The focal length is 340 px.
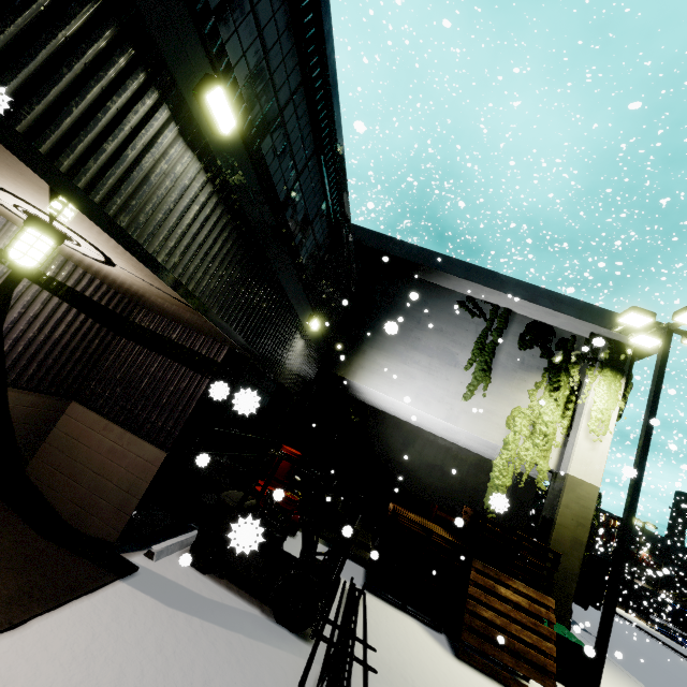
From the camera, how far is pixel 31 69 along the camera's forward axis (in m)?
2.22

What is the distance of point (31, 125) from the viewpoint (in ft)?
7.64

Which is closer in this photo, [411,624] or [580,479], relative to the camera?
[411,624]

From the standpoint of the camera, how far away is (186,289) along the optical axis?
142 inches

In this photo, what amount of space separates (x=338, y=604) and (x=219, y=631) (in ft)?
9.50

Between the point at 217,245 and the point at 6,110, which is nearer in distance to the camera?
the point at 6,110

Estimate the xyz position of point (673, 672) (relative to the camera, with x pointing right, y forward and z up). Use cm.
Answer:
(1733, 1803, -1727)

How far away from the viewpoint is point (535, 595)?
796 centimetres

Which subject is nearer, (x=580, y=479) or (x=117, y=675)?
(x=117, y=675)

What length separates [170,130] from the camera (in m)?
3.29

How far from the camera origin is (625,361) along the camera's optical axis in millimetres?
11688

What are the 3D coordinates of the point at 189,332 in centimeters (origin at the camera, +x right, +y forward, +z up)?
(-269, 601, 20)

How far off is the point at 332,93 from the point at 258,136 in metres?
1.73

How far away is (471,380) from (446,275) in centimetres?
402

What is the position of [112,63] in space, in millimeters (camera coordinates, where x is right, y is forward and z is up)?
(-1769, 2627, 2139)

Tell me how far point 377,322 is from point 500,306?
4.78m

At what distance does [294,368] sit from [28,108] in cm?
761

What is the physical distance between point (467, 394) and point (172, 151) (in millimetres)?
11398

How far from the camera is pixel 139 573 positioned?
489 cm

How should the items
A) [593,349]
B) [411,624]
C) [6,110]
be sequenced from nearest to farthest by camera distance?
[6,110] < [411,624] < [593,349]

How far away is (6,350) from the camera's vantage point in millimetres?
4570

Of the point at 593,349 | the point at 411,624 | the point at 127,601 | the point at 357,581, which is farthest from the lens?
the point at 593,349

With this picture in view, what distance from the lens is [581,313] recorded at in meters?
11.9
